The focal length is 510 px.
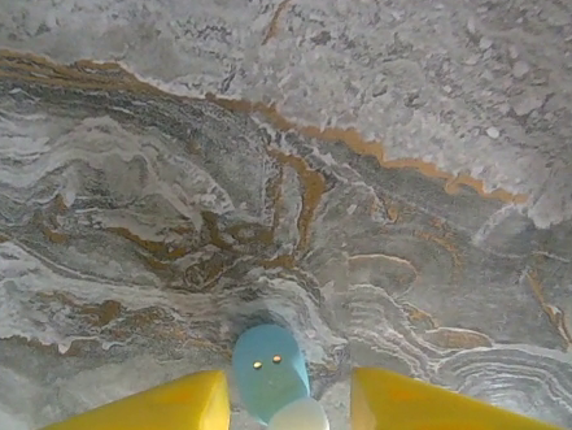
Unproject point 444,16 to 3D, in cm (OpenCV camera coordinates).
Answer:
(3.0, -3.8, 9.7)

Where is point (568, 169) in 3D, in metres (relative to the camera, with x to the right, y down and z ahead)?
(0.062, -0.010, 0.111)

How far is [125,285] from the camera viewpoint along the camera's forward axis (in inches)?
4.13

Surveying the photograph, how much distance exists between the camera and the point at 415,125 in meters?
0.103

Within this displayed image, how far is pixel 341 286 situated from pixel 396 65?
0.048 m

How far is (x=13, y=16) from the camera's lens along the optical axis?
8.6 centimetres

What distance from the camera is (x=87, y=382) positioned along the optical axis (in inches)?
4.37

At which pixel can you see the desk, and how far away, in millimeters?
(249, 87), 96 millimeters

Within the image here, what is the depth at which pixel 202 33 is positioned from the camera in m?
0.091

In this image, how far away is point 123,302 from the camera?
0.106 meters

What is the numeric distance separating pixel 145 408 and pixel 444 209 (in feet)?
0.234

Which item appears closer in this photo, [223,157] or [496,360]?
[223,157]

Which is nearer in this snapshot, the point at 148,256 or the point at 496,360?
the point at 148,256

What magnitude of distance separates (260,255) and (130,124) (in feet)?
0.121

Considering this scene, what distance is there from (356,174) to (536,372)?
0.238 ft

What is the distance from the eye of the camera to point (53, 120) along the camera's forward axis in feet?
0.303

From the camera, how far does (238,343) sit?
0.360 ft
